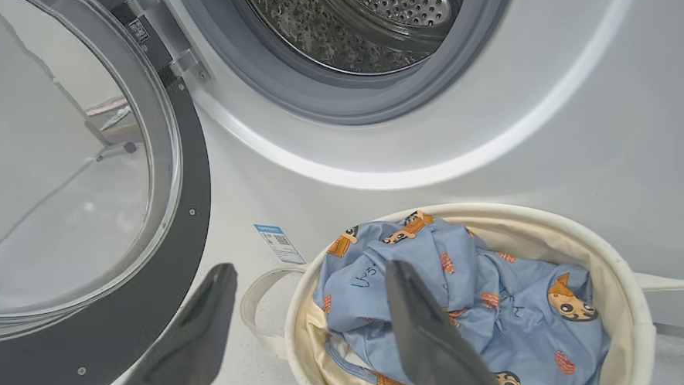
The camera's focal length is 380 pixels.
foreground pick, the blue QR sticker at x=279, y=243 vs point x=508, y=187 - point x=508, y=187
foreground pick, point x=216, y=80 vs point x=563, y=227 - point x=563, y=227
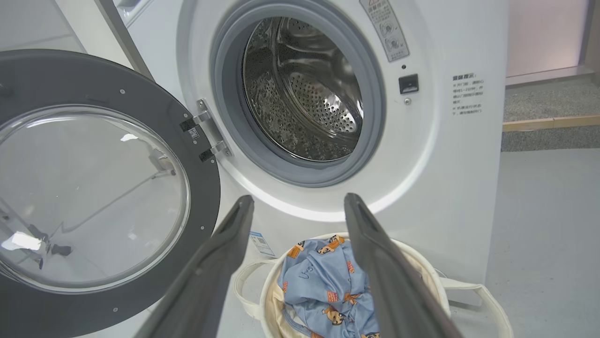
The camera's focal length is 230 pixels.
foreground pick, the pale grey floor at x=548, y=211 vs the bare pinkish wall at x=539, y=37 - the pale grey floor
foreground pick, point x=495, y=122 vs the low carpeted step at x=548, y=100 - point x=495, y=122
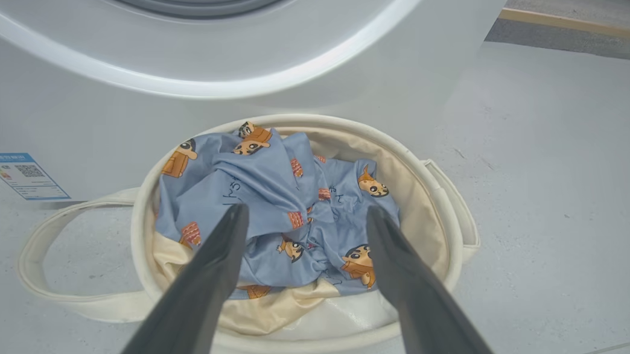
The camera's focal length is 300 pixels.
foreground pick, the blue QR sticker at x=23, y=175 vs the washing machine at x=113, y=85 - the washing machine
